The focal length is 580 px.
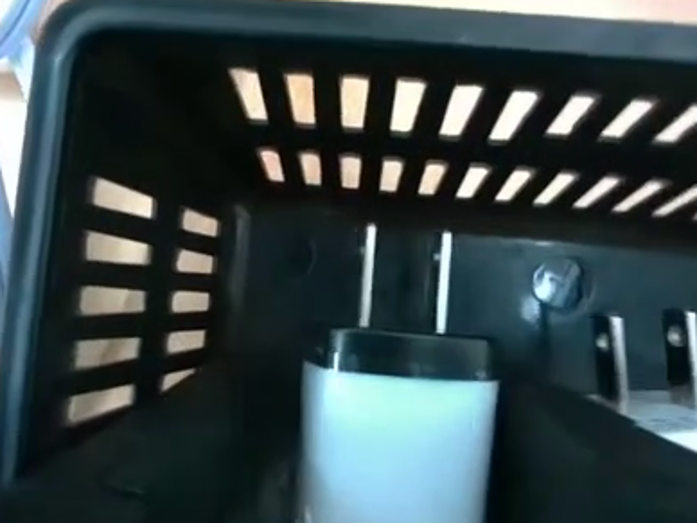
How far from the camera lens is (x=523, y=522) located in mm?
87

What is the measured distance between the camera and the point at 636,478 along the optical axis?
0.06 metres

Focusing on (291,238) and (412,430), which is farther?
(291,238)

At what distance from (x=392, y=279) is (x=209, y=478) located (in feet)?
0.23

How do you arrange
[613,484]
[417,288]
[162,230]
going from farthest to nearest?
1. [417,288]
2. [162,230]
3. [613,484]

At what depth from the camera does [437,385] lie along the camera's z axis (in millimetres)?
83

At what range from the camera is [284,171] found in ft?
0.39

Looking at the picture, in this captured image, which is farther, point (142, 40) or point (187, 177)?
point (187, 177)

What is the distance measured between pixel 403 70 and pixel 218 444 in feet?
0.19

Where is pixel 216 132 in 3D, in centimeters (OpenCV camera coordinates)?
(-2.4, -2.3, 10.2)

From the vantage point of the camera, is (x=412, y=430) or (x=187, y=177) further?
(x=187, y=177)

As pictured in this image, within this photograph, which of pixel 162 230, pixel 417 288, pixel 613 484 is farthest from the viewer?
pixel 417 288

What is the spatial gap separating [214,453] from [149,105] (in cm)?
5.2

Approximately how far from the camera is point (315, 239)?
0.14 meters

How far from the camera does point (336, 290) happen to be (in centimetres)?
13.8

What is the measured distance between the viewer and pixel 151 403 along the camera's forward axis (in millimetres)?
79

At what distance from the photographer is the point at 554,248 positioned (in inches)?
5.51

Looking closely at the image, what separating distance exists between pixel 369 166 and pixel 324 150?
0.040ft

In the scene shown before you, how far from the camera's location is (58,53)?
6.8 cm

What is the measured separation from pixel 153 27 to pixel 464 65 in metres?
0.04

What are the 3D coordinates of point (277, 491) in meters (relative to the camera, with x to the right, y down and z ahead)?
(-0.017, 0.053, 0.133)

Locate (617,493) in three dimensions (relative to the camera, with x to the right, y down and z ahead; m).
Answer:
(0.030, 0.026, 0.066)

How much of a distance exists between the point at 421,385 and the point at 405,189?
5.4 cm
